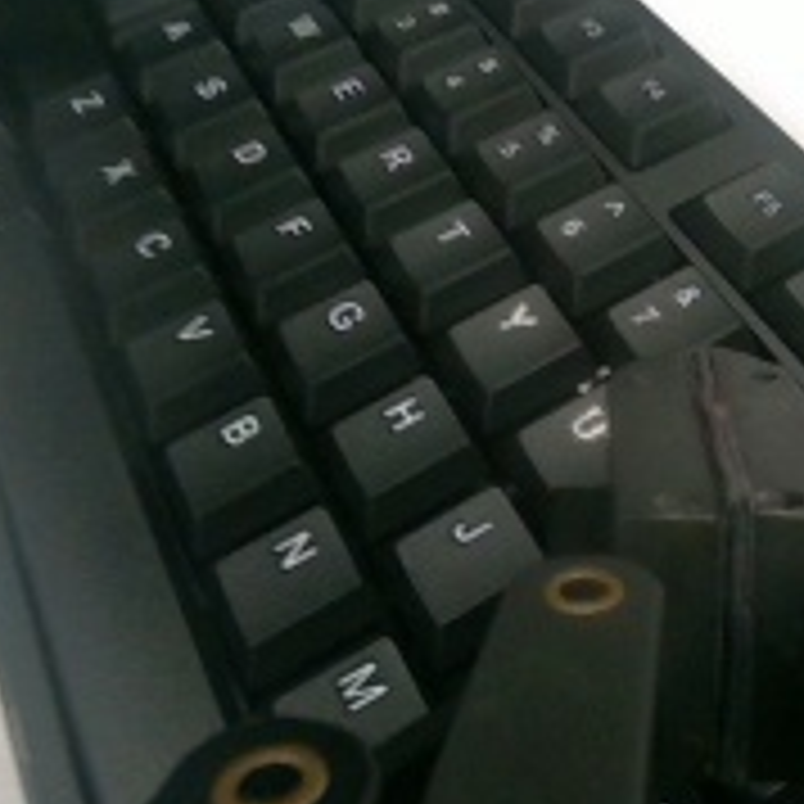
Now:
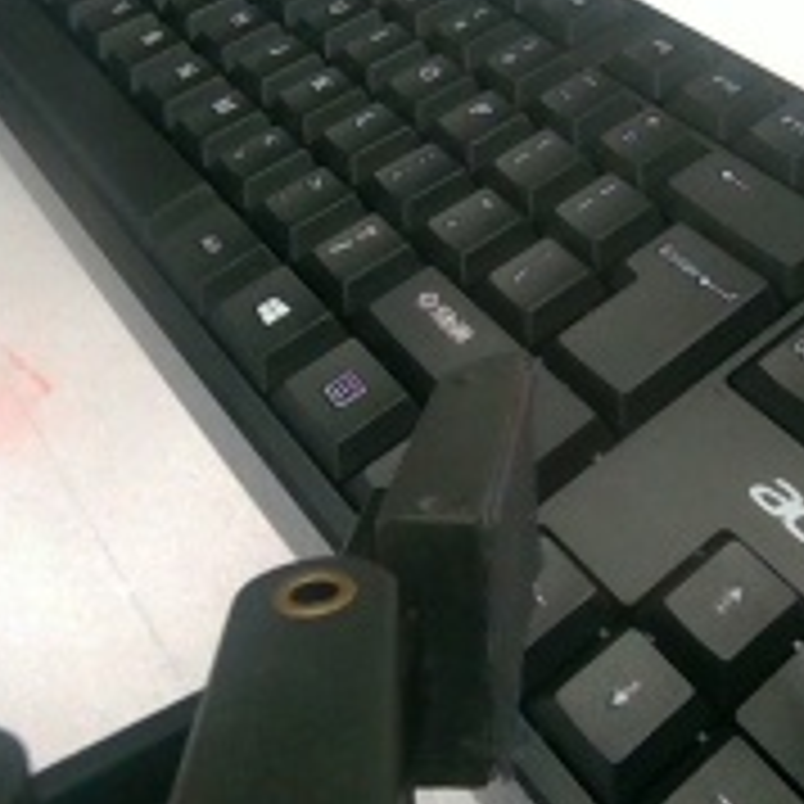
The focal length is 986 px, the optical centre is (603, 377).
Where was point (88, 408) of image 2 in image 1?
out of view
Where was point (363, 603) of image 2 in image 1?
on the gripper
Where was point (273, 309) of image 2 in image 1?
out of view
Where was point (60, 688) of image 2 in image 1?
out of view
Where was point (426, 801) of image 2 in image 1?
out of view
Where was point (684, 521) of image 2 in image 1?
out of view
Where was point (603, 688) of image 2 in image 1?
out of view
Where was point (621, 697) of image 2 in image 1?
out of view
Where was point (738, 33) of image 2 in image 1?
out of view
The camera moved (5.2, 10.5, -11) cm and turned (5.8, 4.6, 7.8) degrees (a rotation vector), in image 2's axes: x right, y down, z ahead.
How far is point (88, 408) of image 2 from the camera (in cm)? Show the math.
Match in image 1: out of view, so can't triangulate
Depth by eye ≈ 18.5 cm
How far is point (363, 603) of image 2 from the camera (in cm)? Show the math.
Match in image 1: it moves with the camera, so can't triangulate
Depth by eye ≈ 6.8 cm
